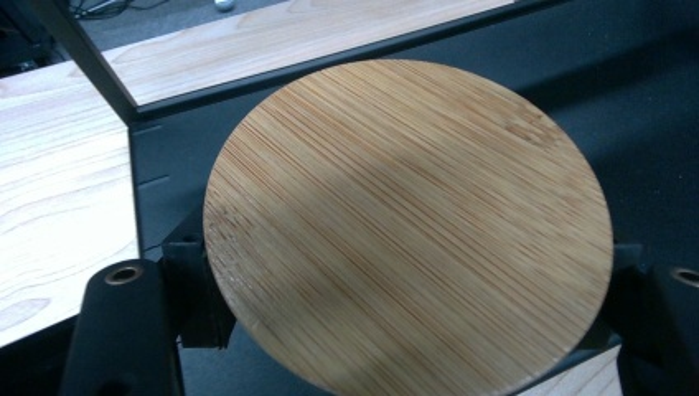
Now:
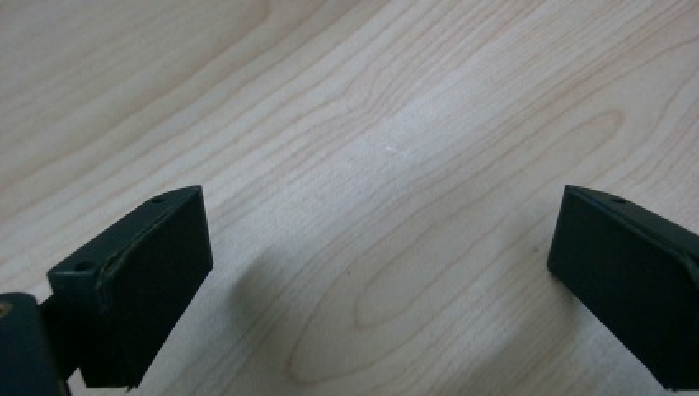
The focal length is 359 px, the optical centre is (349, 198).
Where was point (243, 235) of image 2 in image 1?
out of view
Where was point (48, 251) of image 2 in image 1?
out of view
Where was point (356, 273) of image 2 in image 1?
out of view
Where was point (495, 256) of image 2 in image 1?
out of view
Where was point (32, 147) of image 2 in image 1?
out of view
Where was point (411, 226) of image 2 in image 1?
out of view
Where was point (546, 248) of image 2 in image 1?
out of view
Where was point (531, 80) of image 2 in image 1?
out of view
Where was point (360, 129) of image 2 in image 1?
out of view
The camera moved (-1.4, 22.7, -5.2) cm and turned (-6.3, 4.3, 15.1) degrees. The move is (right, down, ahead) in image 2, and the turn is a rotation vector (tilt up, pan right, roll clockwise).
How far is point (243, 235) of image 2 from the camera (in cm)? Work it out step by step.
Same point in image 1: out of view, so can't triangulate
Estimated depth ~ 10.5 cm
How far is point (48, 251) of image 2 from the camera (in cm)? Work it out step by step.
Same point in image 1: out of view, so can't triangulate
Estimated depth ~ 11.0 cm
